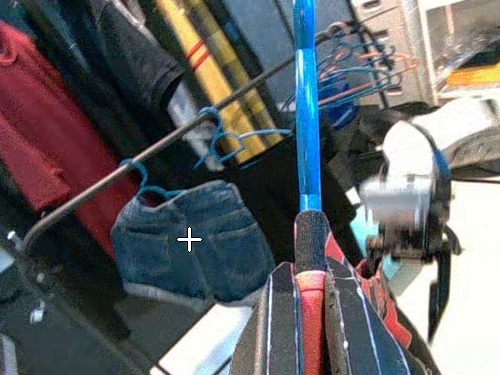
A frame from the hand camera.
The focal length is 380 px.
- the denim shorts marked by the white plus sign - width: 34.6 centimetres.
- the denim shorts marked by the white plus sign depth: 83.7 centimetres.
